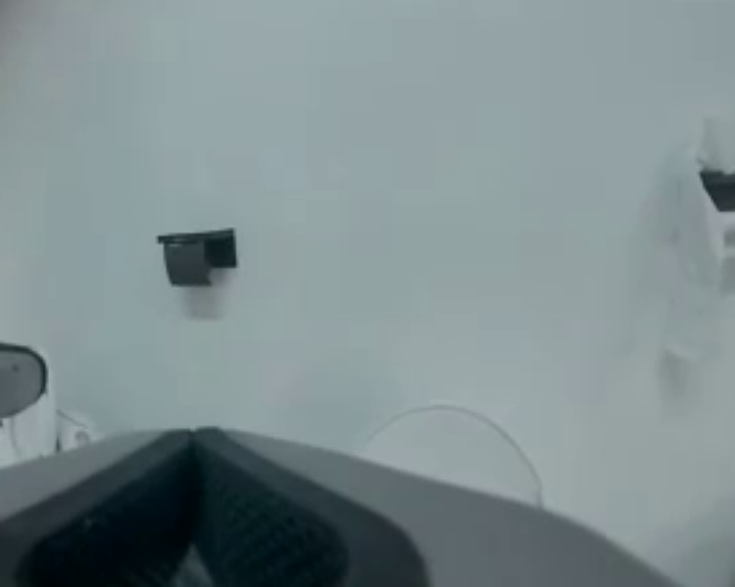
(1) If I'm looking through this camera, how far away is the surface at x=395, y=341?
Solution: Somewhere near 37.0 in.
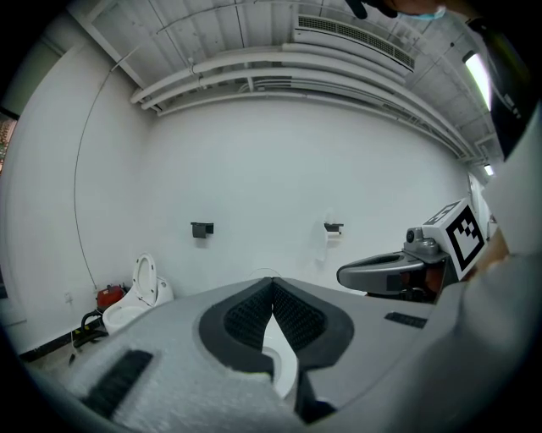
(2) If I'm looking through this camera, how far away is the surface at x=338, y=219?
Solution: Somewhere near 43.3 in.
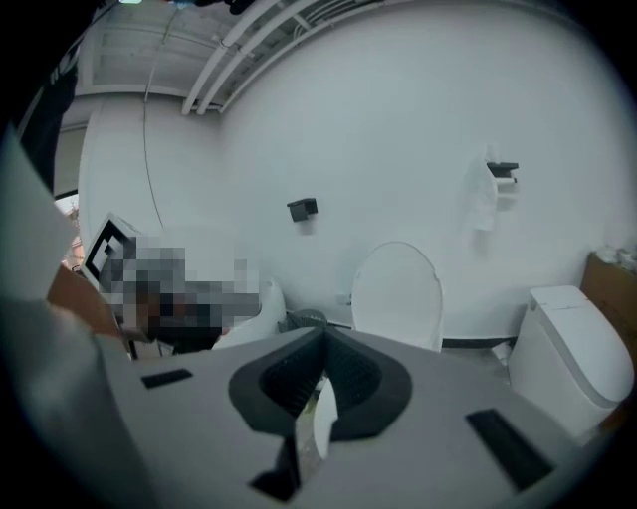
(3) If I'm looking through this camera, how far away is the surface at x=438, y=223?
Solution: Somewhere near 26.0 in.
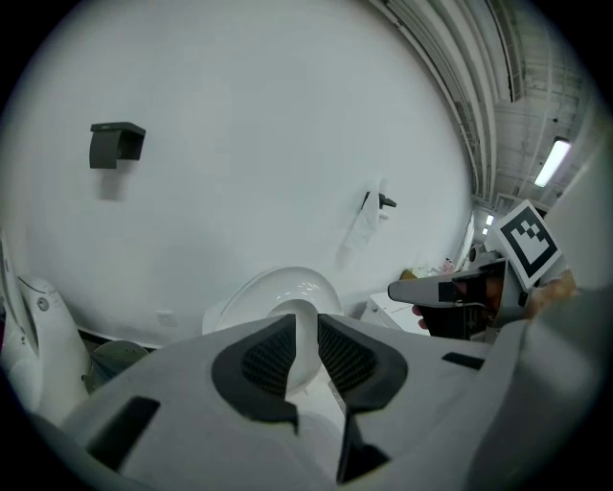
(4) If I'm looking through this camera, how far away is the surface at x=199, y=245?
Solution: Somewhere near 18.4 in.
